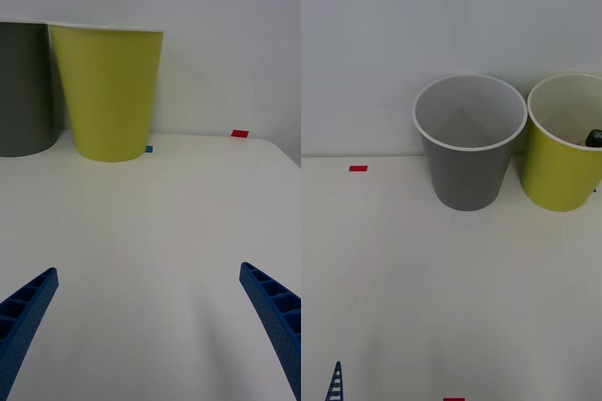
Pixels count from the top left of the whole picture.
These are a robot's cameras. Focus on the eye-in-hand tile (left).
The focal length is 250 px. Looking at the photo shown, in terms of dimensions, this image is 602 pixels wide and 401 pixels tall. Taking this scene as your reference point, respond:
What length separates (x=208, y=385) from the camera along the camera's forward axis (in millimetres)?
197

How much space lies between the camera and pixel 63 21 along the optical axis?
0.507m

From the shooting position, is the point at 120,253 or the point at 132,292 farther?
the point at 120,253

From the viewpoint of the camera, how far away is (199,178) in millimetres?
472

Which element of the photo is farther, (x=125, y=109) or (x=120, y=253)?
(x=125, y=109)

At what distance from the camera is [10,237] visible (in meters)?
0.315

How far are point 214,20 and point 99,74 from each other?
301mm

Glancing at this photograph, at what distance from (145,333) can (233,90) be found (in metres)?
0.576

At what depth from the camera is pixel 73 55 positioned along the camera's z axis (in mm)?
378

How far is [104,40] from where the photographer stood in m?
0.357

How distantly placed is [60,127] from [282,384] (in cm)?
64.5

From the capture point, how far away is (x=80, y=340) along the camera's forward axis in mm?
218

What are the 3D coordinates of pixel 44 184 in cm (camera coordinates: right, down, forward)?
(-18.2, -2.9, 42.2)

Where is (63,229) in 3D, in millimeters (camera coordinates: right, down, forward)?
(-117, 40, 333)

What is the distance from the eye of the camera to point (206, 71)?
57.0 cm

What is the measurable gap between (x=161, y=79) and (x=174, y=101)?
0.061 m

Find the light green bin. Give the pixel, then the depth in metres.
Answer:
[109,93], 0.414 metres

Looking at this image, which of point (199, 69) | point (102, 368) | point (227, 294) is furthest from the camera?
point (199, 69)
